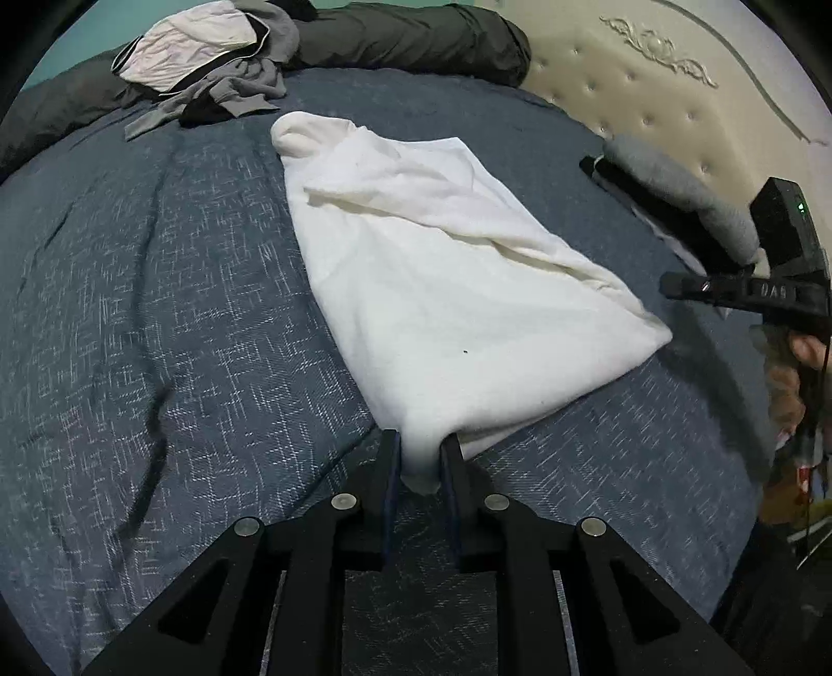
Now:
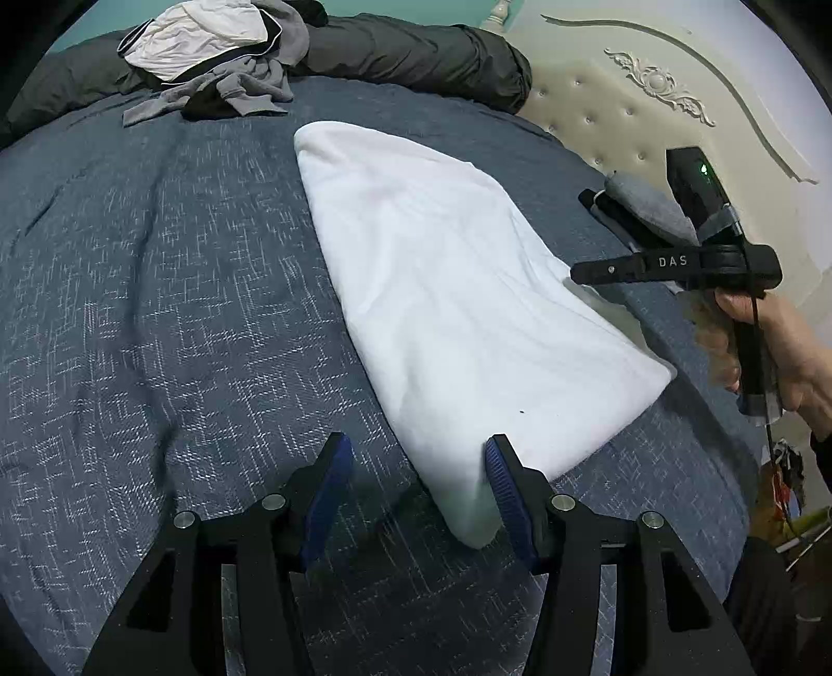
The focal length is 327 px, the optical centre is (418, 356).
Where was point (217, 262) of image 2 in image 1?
[207, 253]
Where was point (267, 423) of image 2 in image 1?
[241, 383]
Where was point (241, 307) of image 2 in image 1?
[224, 288]
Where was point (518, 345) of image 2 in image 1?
[472, 305]
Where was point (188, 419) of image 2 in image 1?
[180, 382]
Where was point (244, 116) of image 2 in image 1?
[237, 117]
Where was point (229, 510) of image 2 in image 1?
[207, 457]
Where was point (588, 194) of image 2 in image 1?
[589, 161]
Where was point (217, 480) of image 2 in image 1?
[197, 429]
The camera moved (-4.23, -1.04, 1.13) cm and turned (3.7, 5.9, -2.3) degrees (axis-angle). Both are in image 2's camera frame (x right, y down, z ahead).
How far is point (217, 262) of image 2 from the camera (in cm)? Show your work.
Same point in image 1: (207, 253)
Lens distortion: too large to triangulate
Depth ≈ 15.8 cm
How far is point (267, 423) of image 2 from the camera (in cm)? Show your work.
Same point in image 1: (241, 383)
Lens distortion: too large to triangulate
Depth ≈ 13.0 cm
